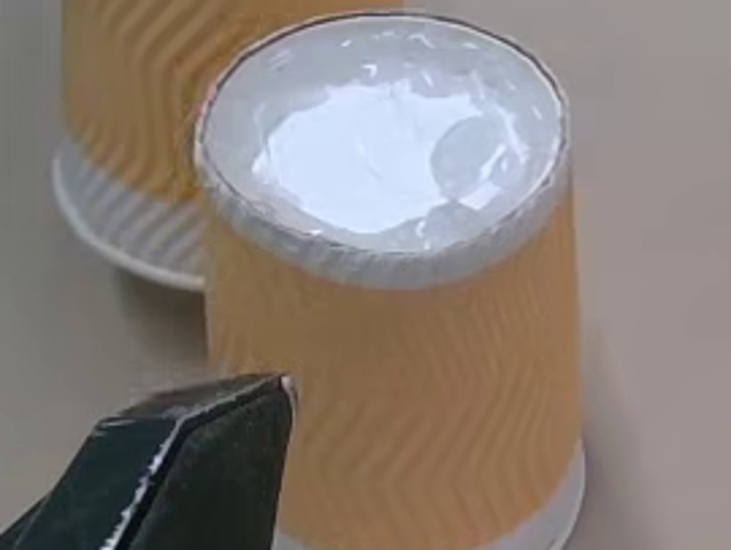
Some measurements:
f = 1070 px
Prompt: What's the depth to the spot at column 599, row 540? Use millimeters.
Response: 205 mm.

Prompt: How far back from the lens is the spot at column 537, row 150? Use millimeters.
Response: 161 mm.

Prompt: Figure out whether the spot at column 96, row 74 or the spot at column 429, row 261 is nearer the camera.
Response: The spot at column 429, row 261.

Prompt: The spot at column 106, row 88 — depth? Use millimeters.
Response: 215 mm.

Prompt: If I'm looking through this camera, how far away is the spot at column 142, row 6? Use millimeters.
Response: 201 mm.

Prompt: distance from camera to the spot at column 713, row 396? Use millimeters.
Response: 227 mm.

